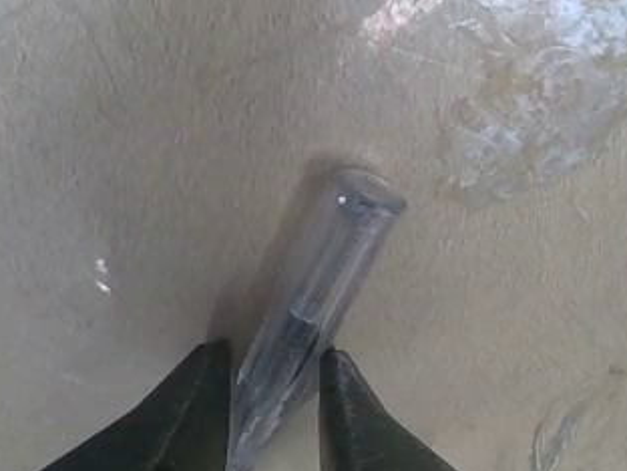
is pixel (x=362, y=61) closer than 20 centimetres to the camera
Yes.
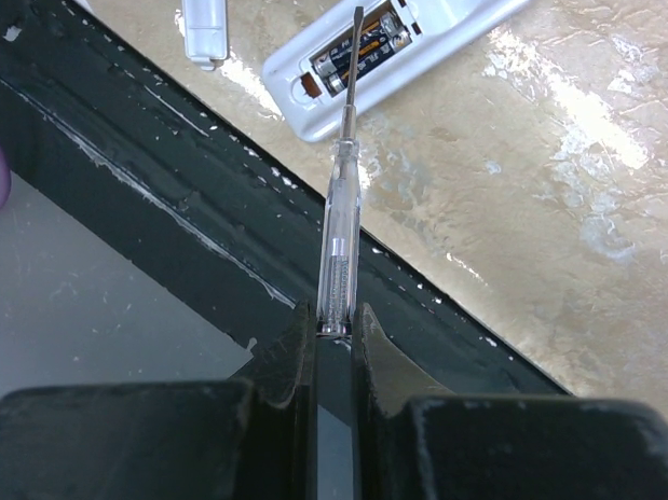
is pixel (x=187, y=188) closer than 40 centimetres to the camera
Yes.
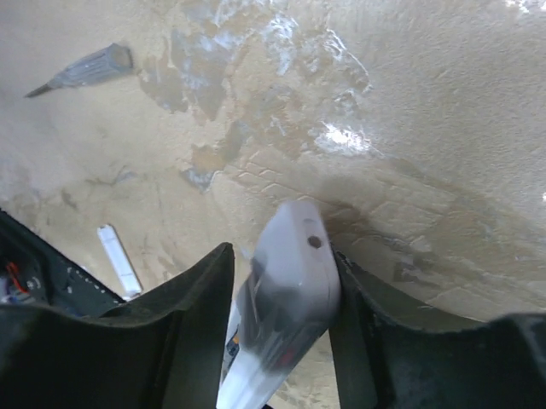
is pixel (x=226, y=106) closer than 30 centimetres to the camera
Yes.
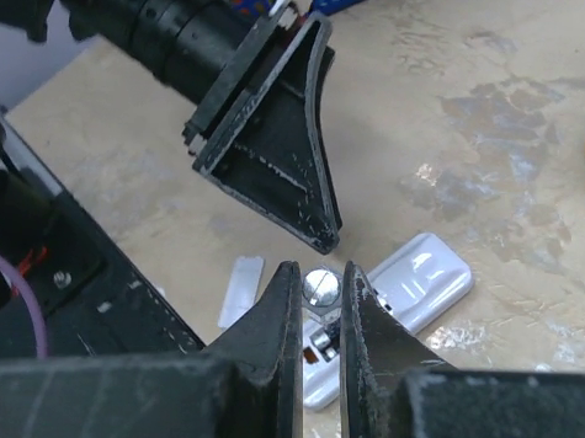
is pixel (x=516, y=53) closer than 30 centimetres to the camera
No.
